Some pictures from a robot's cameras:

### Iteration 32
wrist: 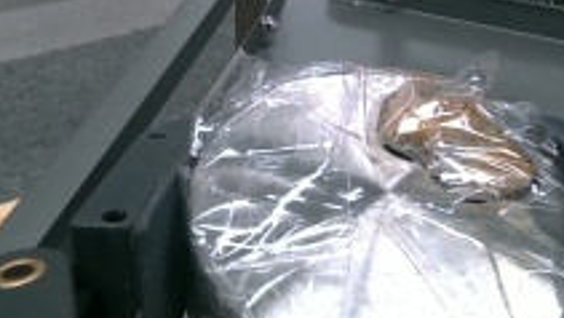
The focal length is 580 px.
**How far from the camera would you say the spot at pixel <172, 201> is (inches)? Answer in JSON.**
{"value_in": 3.2}

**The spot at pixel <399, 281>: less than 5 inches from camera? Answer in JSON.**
{"value": true}

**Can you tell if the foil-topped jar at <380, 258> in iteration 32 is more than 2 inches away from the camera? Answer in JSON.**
{"value": true}

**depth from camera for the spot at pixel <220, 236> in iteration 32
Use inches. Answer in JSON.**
{"value_in": 3.1}


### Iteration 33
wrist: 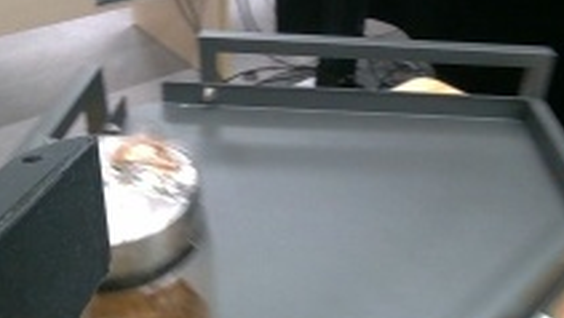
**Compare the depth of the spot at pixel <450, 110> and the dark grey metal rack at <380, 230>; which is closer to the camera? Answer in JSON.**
{"value": "dark grey metal rack at <380, 230>"}

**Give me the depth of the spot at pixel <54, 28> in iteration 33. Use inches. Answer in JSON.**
{"value_in": 91.0}

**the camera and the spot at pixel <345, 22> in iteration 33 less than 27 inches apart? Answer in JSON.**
{"value": false}

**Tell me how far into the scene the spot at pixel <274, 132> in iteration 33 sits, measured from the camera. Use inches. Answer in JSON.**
{"value_in": 15.8}

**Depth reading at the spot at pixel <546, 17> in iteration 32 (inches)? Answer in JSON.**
{"value_in": 12.3}

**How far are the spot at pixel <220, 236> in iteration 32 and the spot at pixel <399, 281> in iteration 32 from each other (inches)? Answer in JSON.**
{"value_in": 1.0}

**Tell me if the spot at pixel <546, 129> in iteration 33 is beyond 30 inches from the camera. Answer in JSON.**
{"value": false}

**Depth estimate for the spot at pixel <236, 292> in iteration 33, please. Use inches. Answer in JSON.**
{"value_in": 11.1}

